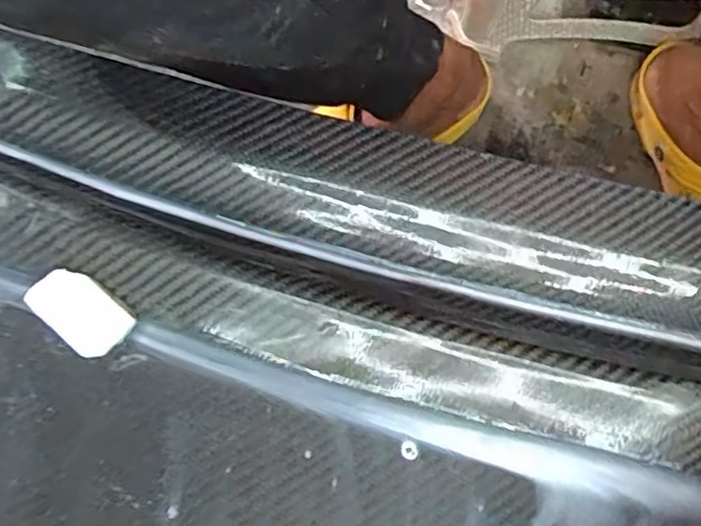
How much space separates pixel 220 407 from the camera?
0.320m

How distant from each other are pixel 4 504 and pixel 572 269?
0.972ft

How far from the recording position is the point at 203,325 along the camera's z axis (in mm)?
327

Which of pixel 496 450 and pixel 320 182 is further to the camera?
pixel 320 182

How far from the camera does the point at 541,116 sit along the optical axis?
0.658 m

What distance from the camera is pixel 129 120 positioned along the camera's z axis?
14.00 inches

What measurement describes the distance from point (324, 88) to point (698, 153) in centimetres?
34.6

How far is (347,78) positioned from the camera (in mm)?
442

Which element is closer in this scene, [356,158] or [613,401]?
[613,401]

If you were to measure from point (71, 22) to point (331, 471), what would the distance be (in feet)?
0.758

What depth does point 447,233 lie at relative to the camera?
0.341m

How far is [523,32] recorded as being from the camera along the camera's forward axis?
63.2 cm

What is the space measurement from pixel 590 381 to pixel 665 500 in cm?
6.9

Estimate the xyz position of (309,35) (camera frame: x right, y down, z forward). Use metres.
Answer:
(-0.023, -0.127, 0.376)

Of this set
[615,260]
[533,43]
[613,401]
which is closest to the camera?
[613,401]

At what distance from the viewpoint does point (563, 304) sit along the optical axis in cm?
34.2

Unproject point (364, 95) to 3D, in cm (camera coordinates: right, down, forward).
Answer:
(1.1, -12.0, 47.9)

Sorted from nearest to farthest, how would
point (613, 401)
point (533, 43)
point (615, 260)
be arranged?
point (613, 401) → point (615, 260) → point (533, 43)

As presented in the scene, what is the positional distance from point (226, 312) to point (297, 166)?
0.083m

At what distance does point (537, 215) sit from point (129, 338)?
0.700 feet

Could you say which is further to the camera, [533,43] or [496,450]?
[533,43]

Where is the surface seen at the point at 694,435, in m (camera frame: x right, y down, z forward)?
(0.165, 0.083, 0.304)

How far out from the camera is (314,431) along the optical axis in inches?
12.45
